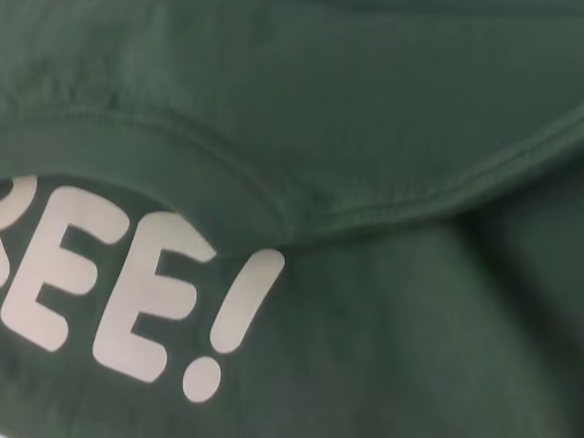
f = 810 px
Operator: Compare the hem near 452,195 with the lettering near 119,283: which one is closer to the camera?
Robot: The hem
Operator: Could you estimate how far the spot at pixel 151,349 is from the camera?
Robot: 26.4 centimetres
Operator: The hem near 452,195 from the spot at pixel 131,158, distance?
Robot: 11.6 centimetres
